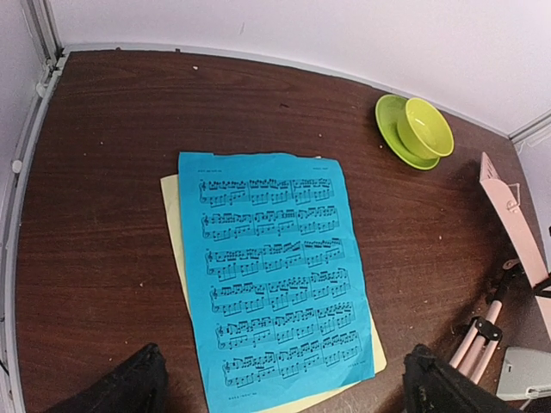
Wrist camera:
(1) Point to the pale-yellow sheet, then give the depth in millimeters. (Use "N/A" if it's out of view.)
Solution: (173, 206), 301 millimetres
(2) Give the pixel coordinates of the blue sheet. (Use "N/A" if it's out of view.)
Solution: (275, 275)
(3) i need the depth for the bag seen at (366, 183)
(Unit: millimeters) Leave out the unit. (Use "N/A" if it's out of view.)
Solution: N/A
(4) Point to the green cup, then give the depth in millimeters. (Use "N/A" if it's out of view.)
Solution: (429, 128), 466 millimetres
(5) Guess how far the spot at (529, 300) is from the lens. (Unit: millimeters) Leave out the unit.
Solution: 496
